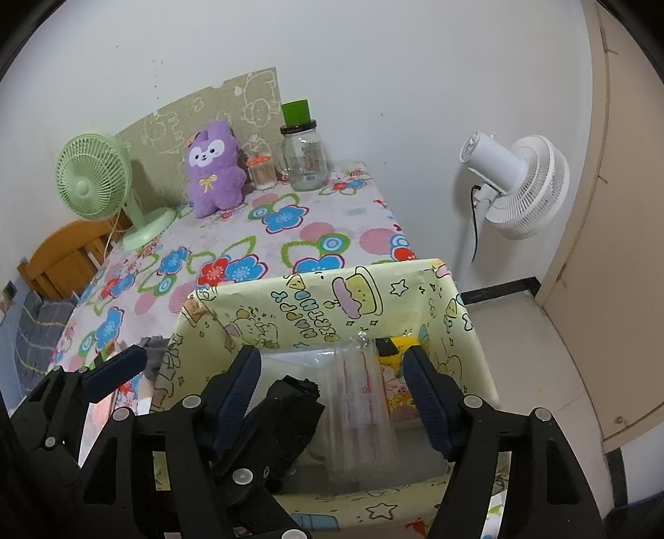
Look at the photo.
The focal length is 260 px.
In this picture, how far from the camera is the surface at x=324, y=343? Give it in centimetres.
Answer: 21.4
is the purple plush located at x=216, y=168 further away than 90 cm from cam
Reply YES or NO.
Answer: NO.
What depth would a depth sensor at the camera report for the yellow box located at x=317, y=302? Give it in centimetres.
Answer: 18.6
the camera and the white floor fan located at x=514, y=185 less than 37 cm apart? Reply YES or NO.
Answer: NO.
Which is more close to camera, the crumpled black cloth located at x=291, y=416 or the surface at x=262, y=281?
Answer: crumpled black cloth located at x=291, y=416
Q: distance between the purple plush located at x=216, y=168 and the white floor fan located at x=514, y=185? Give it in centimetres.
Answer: 66.2
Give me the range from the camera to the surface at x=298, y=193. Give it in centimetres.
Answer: 51.2
